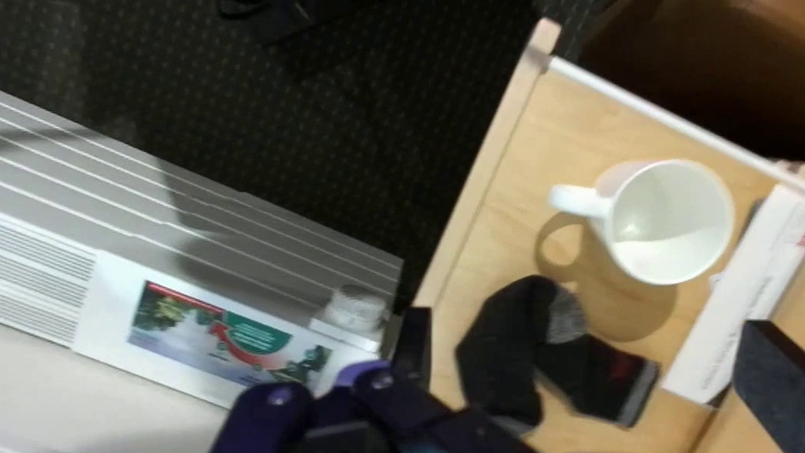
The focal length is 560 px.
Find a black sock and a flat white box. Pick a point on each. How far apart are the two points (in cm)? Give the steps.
Black sock: pixel (502, 350), depth ~ 49.4 cm
Flat white box: pixel (748, 296), depth ~ 50.8 cm
Offset across the image ~ 22.6 cm
Depth offset = 50.8 - 49.4 = 1.4 cm
Distance = sqrt(offset across the image**2 + depth offset**2) = sqrt(22.6**2 + 1.4**2) = 22.6 cm
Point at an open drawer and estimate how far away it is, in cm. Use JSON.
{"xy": [525, 142], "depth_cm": 48.2}
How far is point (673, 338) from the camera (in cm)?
52.3
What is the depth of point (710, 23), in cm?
51.8
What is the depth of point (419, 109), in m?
1.16
